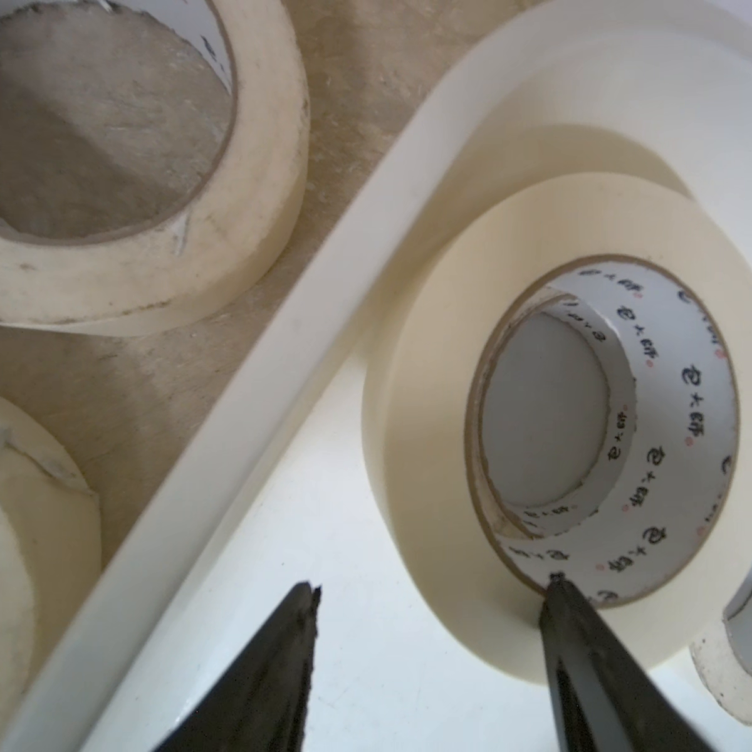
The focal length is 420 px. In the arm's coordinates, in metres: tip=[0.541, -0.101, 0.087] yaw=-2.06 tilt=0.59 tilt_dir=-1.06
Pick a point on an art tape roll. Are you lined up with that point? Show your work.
Art tape roll: at (595, 241)
Going straight down, the gripper lands at: (438, 607)
Gap right in the image ~ 0.036 m
Gap up in the image ~ 0.078 m
Image right, in the arm's axes = (cos(yaw), sin(yaw)) = (cos(-2.06), sin(-2.06)) = (-0.470, -0.883)
Image up, in the arm's axes = (-sin(yaw), cos(yaw)) = (0.883, -0.470)
Move = gap right * image right + gap up * image up = 0.036 * (-0.470, -0.883) + 0.078 * (0.883, -0.470) = (0.052, -0.068) m
Target = tip + move = (0.541, -0.101) + (0.052, -0.068) = (0.593, -0.169) m
Length of the move = sqrt(0.052**2 + (-0.068)**2) = 0.086 m
Lined up (within 0.02 m)? 0.086 >= 0.02, so no
